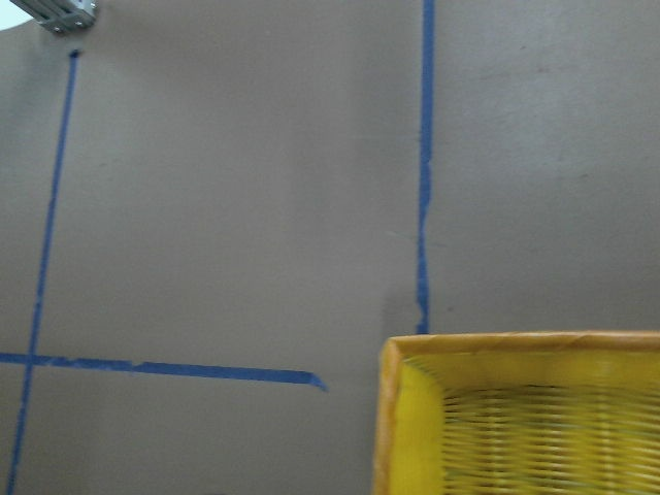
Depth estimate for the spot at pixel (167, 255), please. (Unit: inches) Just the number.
18.1
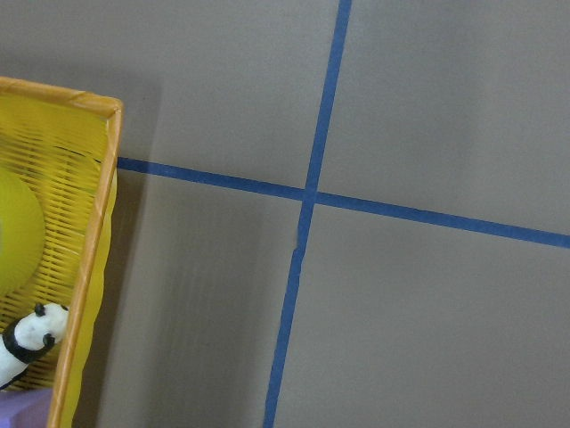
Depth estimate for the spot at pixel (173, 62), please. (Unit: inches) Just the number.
13.9
